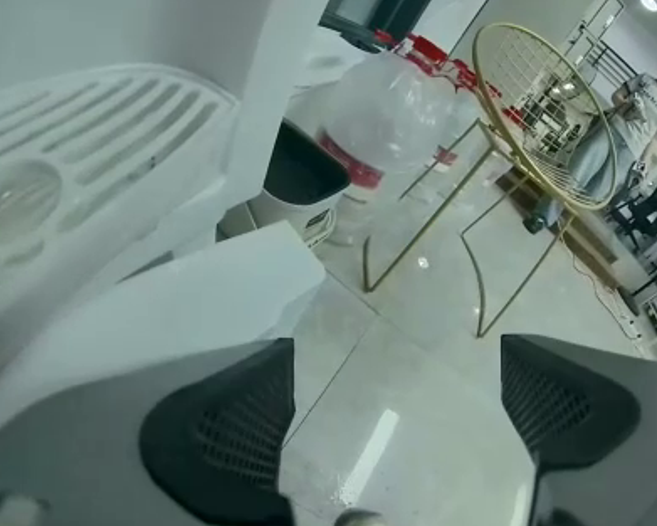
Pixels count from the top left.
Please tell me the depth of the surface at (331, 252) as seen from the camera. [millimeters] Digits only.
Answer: 668
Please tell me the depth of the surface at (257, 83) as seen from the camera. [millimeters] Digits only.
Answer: 79
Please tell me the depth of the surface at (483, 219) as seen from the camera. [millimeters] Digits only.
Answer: 1132
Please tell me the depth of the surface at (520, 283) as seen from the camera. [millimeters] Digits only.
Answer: 914
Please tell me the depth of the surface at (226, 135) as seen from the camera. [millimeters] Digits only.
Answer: 84
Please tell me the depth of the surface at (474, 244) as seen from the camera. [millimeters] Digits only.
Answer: 955
